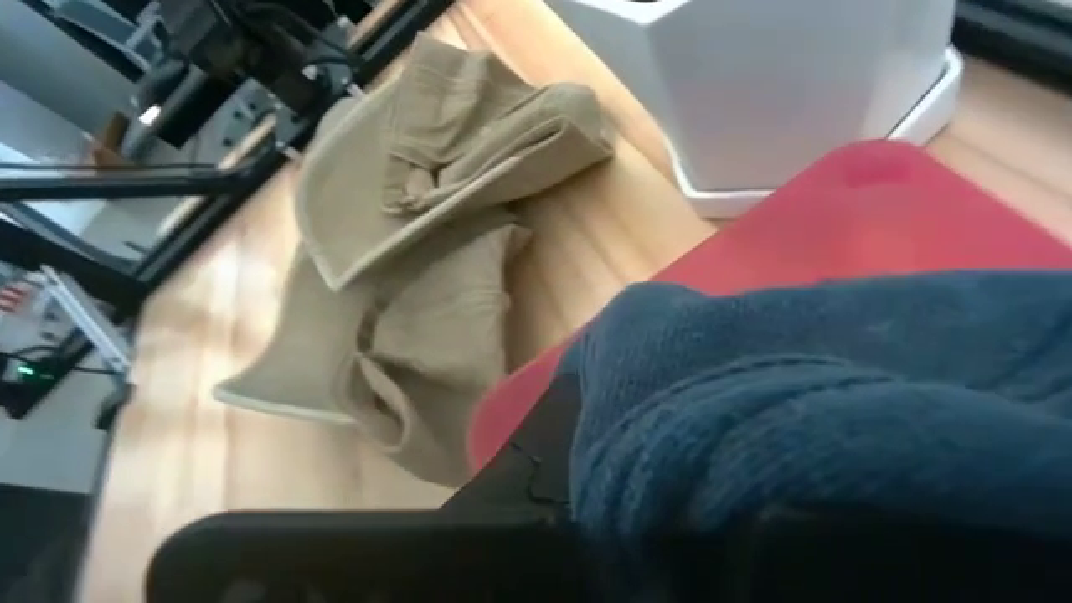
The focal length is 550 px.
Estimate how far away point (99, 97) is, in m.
4.716
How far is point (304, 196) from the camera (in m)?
0.384
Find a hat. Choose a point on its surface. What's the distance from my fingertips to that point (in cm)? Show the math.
Where the fingertips would meet: at (583, 399), depth ≈ 10.9 cm
Hat: at (396, 161), depth ≈ 38.8 cm
Ahead = object depth - fingertip depth = 38.8 - 10.9 = 27.9 cm
Right of the fingertips ≈ -10.7 cm
Down from the fingertips ≈ -12.2 cm
Straight-line distance = √(ahead² + right² + down²) = √(27.9² + (-10.7)² + (-12.2)²) = 32.3 cm
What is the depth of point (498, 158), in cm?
30.6
